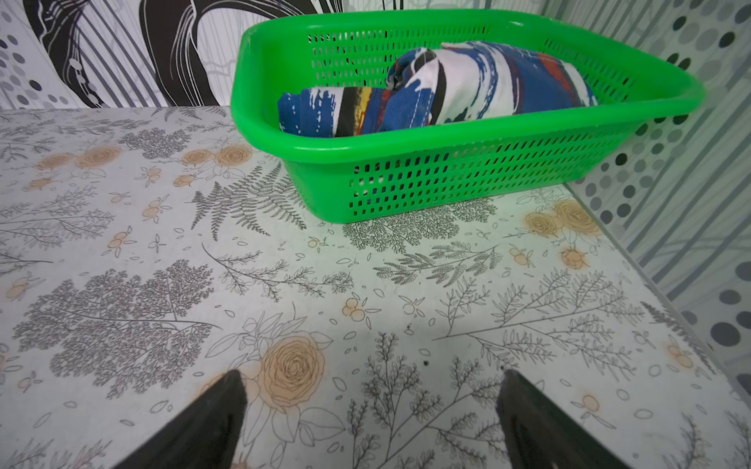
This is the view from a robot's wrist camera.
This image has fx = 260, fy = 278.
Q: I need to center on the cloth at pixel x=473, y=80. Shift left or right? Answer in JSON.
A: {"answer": "right"}
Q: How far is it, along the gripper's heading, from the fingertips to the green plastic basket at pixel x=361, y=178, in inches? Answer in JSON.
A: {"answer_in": 4.8}
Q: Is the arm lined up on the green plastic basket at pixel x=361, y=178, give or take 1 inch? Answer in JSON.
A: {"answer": false}
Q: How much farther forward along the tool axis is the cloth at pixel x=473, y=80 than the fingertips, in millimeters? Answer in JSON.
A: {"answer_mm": 152}
